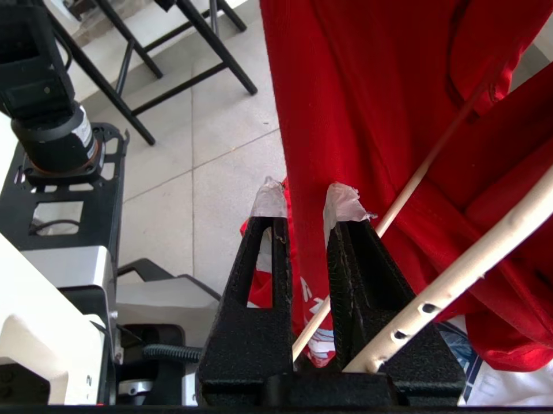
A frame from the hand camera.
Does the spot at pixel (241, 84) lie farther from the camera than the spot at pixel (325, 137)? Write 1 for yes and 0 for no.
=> 1
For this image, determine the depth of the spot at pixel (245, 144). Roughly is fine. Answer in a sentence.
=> The spot at pixel (245, 144) lies at roughly 109cm from the camera.
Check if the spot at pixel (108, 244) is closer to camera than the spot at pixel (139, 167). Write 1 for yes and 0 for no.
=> 1
